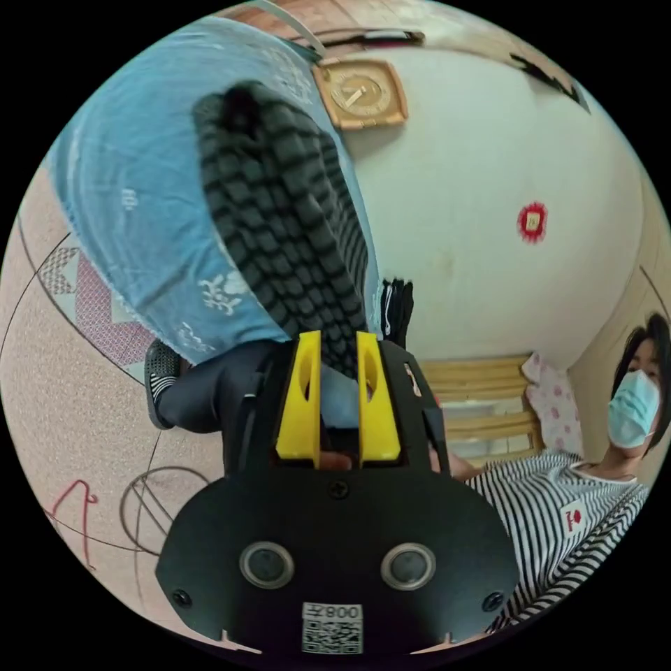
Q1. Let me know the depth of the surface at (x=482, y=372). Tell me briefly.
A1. Somewhere near 1.87 meters.

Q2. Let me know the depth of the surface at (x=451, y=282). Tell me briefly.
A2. Somewhere near 1.30 meters.

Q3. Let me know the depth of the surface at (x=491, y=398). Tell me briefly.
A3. Somewhere near 1.69 meters.

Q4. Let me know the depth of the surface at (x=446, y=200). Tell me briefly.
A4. Somewhere near 0.86 meters.

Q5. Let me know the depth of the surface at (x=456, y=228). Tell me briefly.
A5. Somewhere near 0.97 meters.

